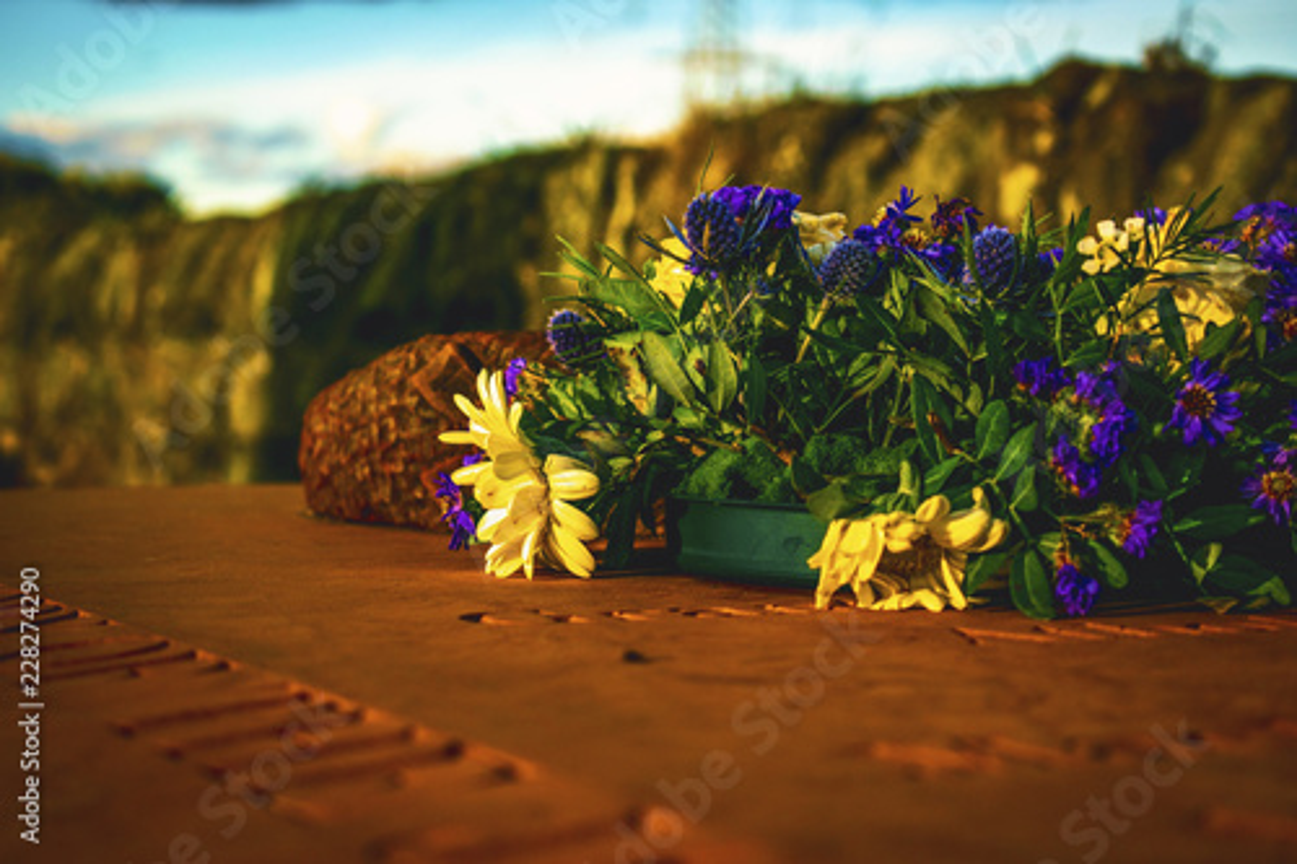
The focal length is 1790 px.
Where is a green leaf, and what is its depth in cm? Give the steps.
Location: (1217, 522)
Edges: (1173, 528), (1264, 515)
Size in pixels = √((1264 − 1173)² + (528 − 515)²) = 92 px
Physical size ≈ 4.0 cm
Distance from the camera = focal length × physical size ÷ size in pixels = 1790 × 4.0 ÷ 92 = 77.8 cm
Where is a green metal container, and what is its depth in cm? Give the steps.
Location: (745, 540)
Edges: (667, 530), (815, 551)
Size in pixels = √((815 − 667)² + (551 − 530)²) = 149 px
Physical size ≈ 6.9 cm
Distance from the camera = focal length × physical size ÷ size in pixels = 1790 × 6.9 ÷ 149 = 82.9 cm
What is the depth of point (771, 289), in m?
0.872
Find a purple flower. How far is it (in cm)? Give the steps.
Location: (1103, 413)
Edges: (1093, 372), (1114, 460)
Size in pixels = √((1114 − 1093)² + (460 − 372)²) = 90 px
Physical size ≈ 3.8 cm
Distance from the camera = focal length × physical size ÷ size in pixels = 1790 × 3.8 ÷ 90 = 75.6 cm
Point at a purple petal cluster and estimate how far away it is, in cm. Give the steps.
Location: (1204, 406)
Edges: (1204, 361), (1204, 439)
Size in pixels = 439 − 361 = 78 px
Physical size ≈ 3.4 cm
Distance from the camera = focal length × physical size ÷ size in pixels = 1790 × 3.4 ÷ 78 = 78.0 cm
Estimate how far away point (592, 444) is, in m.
0.875
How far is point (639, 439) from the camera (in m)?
0.884
